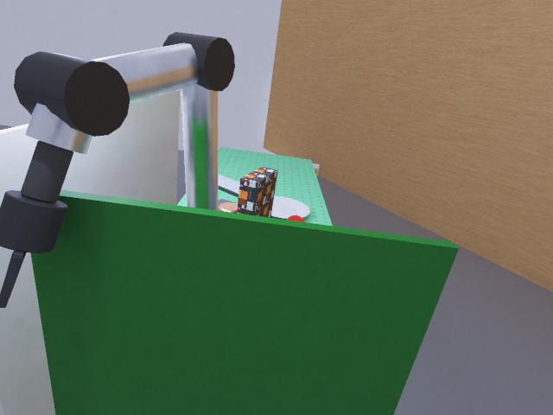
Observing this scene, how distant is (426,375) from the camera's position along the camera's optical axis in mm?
1931

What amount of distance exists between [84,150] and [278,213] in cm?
97.1

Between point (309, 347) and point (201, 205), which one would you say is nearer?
point (309, 347)

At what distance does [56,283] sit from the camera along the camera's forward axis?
1.761 ft

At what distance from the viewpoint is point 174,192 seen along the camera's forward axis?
233.0cm

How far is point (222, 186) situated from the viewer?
1.533 metres

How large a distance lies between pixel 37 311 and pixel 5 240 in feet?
2.420

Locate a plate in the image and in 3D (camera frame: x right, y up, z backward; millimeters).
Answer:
(289, 207), at (53, -2, -1443)

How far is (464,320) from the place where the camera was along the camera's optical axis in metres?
2.451

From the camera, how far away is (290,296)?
0.541 m

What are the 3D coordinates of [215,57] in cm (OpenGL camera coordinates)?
(-10.6, 26.1, -59.6)

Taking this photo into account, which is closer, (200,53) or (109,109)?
(109,109)

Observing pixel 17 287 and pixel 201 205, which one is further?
pixel 17 287

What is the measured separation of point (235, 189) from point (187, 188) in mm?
780

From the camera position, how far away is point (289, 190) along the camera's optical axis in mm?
1658

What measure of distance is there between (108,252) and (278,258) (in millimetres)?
256

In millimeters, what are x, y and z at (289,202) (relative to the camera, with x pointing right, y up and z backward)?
(54, 20, -1476)

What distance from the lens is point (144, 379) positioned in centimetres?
61.4
